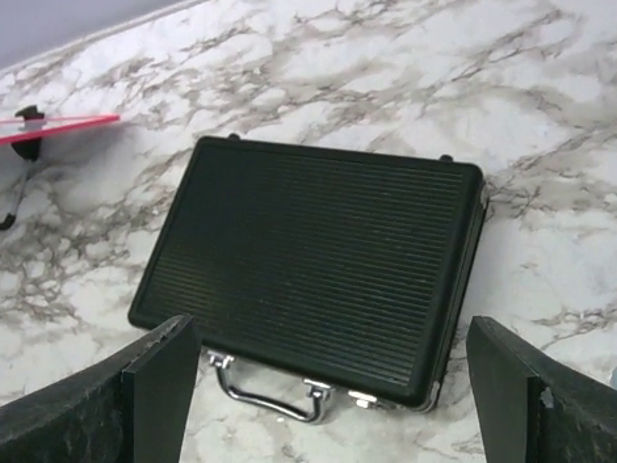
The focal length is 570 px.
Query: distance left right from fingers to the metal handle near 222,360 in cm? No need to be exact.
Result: From here, 12 cm left.
